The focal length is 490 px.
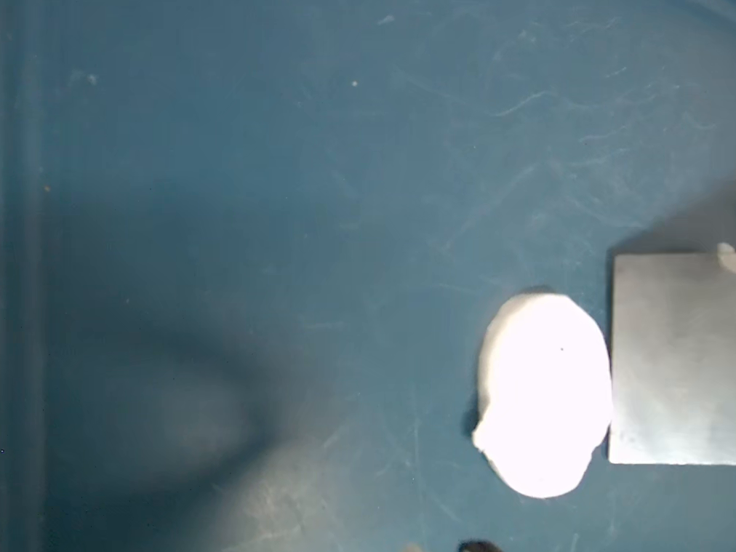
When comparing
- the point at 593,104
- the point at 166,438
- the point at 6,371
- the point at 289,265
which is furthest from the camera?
the point at 593,104

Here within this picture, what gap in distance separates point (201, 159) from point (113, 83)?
0.078 feet

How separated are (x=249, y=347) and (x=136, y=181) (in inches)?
1.74

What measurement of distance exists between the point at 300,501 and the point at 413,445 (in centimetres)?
3.8

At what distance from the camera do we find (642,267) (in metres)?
0.208

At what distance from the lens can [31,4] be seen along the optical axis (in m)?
0.083

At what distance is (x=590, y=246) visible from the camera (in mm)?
198

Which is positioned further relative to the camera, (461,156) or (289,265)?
(461,156)

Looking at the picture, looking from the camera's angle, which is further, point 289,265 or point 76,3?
point 289,265

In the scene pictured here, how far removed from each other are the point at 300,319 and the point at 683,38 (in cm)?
20.1

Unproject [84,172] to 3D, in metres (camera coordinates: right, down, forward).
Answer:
(-0.058, -0.020, 0.090)

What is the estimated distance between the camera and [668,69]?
22.9 centimetres

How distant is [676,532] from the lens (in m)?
0.239

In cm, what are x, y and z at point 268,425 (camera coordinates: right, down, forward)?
(-2.5, 3.4, 11.7)

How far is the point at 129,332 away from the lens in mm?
95

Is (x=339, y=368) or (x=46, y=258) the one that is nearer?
(x=46, y=258)

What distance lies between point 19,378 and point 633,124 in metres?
0.219

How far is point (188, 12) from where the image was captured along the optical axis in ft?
0.342

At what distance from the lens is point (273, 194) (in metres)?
0.117

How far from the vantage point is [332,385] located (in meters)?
0.129

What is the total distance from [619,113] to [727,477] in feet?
0.535

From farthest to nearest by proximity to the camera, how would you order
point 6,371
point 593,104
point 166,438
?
point 593,104 > point 166,438 > point 6,371

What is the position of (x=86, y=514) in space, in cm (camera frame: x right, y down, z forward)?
(-5.8, 4.7, 8.9)
